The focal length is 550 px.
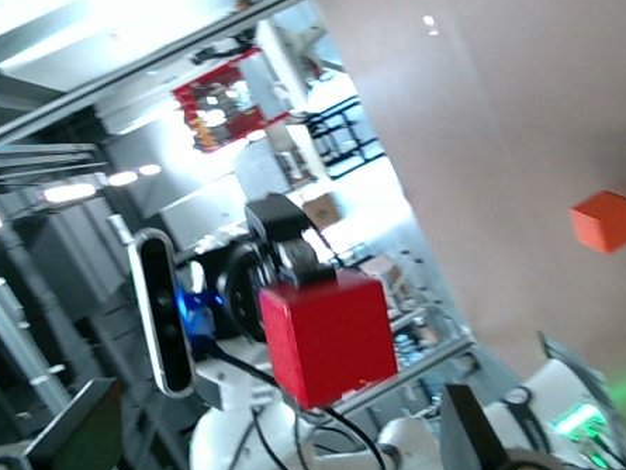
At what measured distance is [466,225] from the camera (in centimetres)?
125.6

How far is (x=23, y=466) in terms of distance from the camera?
11.1 centimetres

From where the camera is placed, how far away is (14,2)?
9.612ft

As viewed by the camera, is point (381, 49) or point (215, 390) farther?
point (381, 49)

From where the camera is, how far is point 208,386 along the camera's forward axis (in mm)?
397

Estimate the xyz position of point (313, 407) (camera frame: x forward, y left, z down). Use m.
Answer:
(0.220, 0.000, 0.068)

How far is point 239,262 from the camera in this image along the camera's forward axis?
0.341 meters

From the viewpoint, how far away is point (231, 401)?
0.403m

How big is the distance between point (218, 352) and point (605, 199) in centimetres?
51.7

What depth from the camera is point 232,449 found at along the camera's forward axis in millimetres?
648

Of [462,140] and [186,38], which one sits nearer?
[462,140]

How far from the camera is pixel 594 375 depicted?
97.9 centimetres

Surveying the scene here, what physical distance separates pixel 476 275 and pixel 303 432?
85.9 centimetres

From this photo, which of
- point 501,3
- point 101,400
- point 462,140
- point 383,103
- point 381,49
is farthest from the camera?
point 383,103

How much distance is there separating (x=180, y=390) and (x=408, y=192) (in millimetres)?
1344

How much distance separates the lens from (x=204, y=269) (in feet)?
1.150

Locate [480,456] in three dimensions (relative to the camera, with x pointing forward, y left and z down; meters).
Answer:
(0.117, -0.035, 0.046)

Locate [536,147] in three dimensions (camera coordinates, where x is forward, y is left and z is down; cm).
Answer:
(75.6, -31.6, -12.4)

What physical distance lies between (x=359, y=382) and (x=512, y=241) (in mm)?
878

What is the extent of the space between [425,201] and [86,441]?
141.4 centimetres

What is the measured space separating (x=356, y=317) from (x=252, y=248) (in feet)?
0.353

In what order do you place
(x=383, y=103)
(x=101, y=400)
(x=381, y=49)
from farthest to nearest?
(x=383, y=103)
(x=381, y=49)
(x=101, y=400)

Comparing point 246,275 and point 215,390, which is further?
point 215,390
